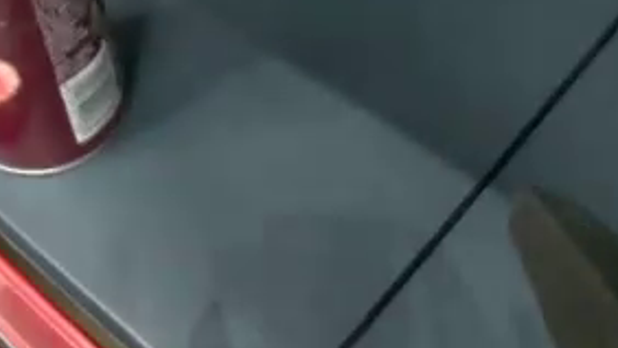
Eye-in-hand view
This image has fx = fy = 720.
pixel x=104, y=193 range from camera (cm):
27
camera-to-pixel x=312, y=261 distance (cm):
26
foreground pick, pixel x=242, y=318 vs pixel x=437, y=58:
pixel x=242, y=318
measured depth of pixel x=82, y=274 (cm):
25
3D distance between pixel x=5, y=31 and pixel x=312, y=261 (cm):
13
